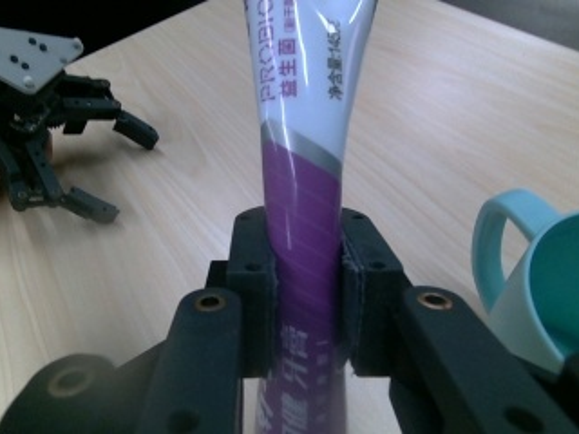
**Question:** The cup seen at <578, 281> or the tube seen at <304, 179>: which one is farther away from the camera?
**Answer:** The cup.

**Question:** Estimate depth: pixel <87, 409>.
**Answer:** About 2.0in.

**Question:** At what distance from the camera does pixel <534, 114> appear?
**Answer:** About 13.4in.

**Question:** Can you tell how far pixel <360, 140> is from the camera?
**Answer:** About 13.6in.

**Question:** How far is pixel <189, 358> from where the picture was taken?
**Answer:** About 2.2in.

